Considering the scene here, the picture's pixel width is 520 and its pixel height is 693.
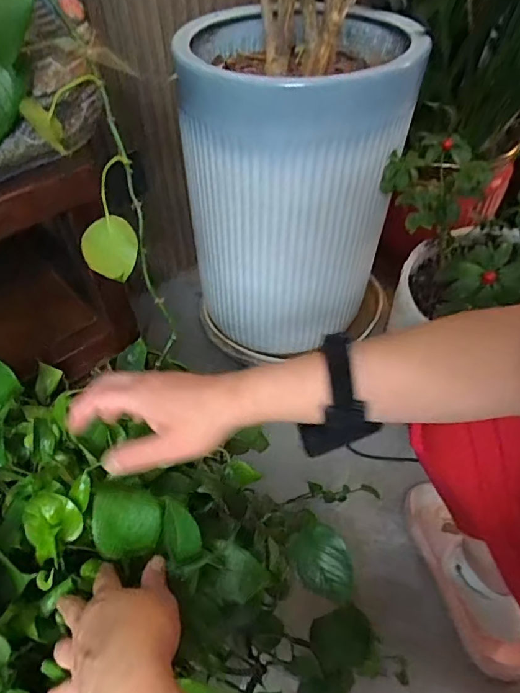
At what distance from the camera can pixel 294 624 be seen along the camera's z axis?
61.7 cm

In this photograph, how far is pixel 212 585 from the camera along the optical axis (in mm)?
420

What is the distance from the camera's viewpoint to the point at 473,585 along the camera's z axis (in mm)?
648

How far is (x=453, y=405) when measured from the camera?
364 mm

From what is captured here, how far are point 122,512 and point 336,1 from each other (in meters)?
0.638

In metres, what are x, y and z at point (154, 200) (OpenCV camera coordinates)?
(-0.249, -0.341, 1.129)

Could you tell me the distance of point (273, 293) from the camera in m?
0.860

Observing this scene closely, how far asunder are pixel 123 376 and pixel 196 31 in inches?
23.57

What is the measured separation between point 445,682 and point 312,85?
0.764m

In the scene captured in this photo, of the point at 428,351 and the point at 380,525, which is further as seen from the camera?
the point at 380,525

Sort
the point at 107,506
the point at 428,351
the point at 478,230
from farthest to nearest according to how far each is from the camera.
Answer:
the point at 478,230 > the point at 107,506 > the point at 428,351

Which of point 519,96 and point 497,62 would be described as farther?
point 519,96

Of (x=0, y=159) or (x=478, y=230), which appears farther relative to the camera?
(x=478, y=230)

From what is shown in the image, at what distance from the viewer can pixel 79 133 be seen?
0.523 metres

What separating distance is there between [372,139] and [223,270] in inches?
12.56

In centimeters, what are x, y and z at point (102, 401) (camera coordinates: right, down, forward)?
(-13.0, 4.5, 38.6)

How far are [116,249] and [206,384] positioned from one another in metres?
0.206

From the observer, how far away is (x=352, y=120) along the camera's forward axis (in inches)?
24.62

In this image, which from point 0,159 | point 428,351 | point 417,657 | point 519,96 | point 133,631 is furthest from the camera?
point 519,96

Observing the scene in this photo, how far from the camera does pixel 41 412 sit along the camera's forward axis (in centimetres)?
53.3

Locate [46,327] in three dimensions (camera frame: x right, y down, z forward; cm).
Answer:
(-35.5, -3.2, 77.8)

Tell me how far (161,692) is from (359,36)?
0.933m

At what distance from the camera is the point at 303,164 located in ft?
2.159
